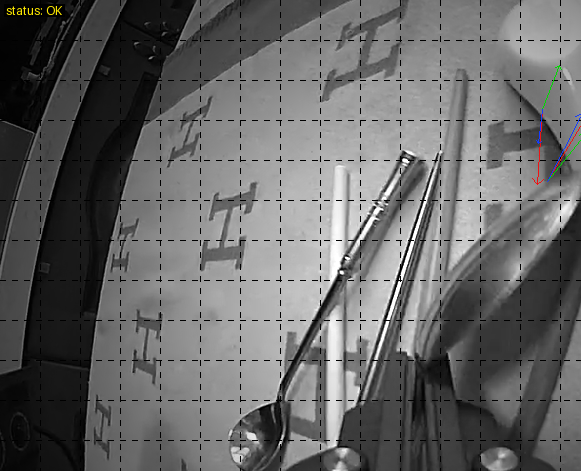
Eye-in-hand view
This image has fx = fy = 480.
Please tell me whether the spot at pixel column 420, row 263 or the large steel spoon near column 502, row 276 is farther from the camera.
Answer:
Farther: the spot at pixel column 420, row 263
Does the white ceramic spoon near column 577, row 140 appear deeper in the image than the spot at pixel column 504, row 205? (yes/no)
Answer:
no
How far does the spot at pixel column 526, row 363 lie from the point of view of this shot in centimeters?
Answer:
About 11.0 cm.
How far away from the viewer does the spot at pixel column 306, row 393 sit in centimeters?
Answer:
The camera is 17.4 cm from the spot at pixel column 306, row 393.
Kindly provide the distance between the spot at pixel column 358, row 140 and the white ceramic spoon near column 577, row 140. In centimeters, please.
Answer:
Around 9.7 cm.
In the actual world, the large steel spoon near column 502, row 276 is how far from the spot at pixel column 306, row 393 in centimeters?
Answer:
Just about 10.0 cm.
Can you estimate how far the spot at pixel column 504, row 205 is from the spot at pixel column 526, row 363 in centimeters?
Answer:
Close to 4.7 cm.
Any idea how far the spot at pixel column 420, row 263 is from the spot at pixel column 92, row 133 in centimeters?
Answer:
roughly 47.6 cm
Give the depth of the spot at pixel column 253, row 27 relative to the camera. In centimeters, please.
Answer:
31.2 cm from the camera.
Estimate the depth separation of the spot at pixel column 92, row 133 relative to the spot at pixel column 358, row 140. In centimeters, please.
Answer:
Around 32.7 cm, I think.
